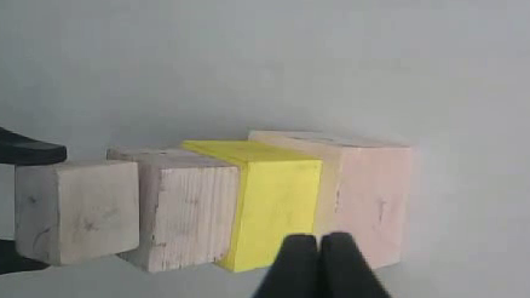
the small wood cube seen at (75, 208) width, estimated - 6 centimeters
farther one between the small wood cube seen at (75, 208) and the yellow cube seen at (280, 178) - the yellow cube
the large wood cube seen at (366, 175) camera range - 39 centimeters
